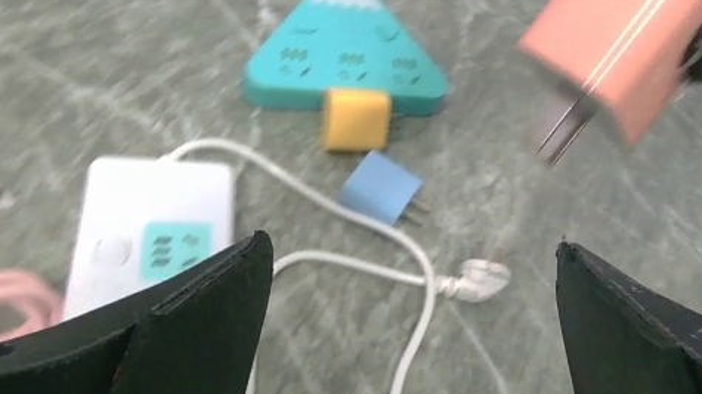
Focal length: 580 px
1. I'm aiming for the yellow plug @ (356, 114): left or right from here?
left
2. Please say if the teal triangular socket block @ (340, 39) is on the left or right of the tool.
left
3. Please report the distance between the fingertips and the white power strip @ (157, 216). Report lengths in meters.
0.226
